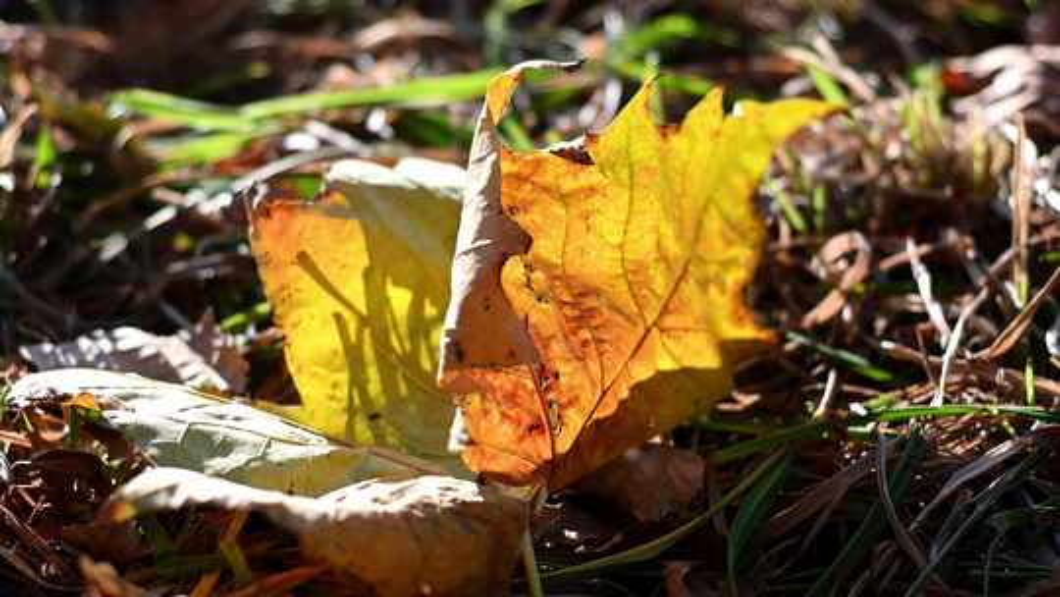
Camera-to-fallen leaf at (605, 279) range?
The distance from the camera to the fallen leaf at (605, 279) is 16.9 inches.

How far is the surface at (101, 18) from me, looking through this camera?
Along the camera's viewing axis, the surface at (101, 18) is 31.1 inches out.

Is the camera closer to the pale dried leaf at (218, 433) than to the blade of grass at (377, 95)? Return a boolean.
true

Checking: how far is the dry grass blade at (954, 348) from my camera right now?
The range from the camera to the dry grass blade at (954, 348) is 18.7 inches.

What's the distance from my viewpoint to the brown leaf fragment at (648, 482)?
The camera sees the brown leaf fragment at (648, 482) at a depth of 17.6 inches.

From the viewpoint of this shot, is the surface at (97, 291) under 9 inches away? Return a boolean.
false

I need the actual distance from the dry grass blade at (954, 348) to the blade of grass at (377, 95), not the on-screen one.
The straight-line distance between the dry grass blade at (954, 348) and the blade of grass at (377, 95) is 9.3 inches.

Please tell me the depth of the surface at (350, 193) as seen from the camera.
The image puts the surface at (350, 193) at a depth of 18.3 inches.

